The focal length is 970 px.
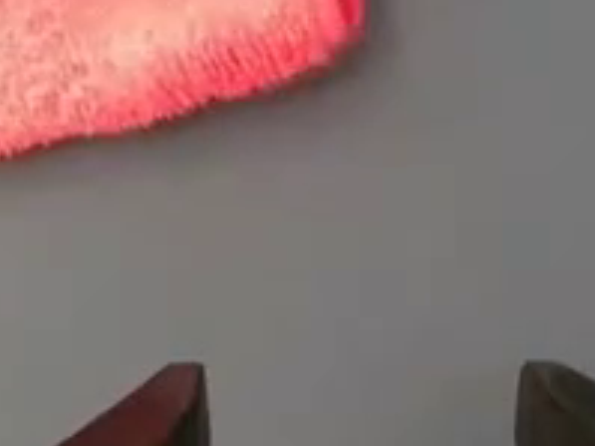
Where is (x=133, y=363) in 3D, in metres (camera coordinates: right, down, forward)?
(-0.033, 0.028, 0.192)

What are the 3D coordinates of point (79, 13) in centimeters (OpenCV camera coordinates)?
(-4.7, -4.5, 20.9)

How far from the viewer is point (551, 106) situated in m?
0.17

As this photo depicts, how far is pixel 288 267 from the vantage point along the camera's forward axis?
0.609 ft

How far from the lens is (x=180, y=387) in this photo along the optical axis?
0.10 meters

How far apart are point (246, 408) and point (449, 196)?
2.15 inches

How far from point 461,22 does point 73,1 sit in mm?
85

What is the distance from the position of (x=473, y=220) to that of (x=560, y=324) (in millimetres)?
24

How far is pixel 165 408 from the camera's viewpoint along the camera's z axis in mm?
92

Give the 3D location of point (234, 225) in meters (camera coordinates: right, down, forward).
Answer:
(-0.013, 0.001, 0.192)

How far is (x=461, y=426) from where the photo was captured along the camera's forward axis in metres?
0.17

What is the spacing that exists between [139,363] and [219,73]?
2.35 inches

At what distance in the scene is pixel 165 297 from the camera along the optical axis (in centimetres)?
19.3

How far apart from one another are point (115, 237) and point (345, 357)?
5.7 centimetres

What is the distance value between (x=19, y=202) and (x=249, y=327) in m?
0.06

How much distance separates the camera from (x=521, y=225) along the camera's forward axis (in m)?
0.17

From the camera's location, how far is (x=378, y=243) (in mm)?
181

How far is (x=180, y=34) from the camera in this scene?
19.8 centimetres
